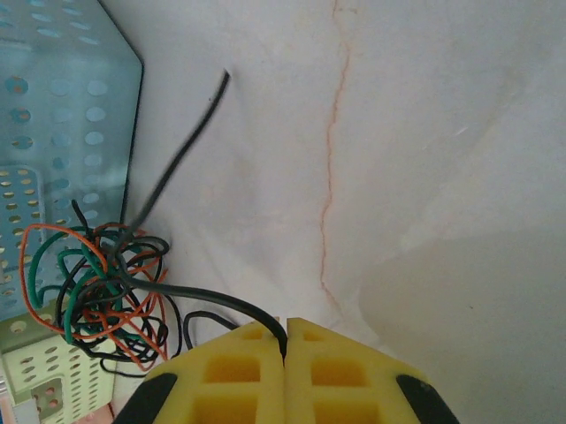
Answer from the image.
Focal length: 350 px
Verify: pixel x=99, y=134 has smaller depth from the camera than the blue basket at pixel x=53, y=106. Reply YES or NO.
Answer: NO
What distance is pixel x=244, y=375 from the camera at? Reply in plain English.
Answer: From the viewpoint of this photo, pixel x=244, y=375 is 74 millimetres away.
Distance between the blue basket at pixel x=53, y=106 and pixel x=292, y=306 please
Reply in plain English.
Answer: A straight line from the blue basket at pixel x=53, y=106 to pixel x=292, y=306 would be 140 millimetres long.
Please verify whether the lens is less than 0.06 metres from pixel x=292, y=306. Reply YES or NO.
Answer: NO
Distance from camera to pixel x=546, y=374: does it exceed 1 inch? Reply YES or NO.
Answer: YES
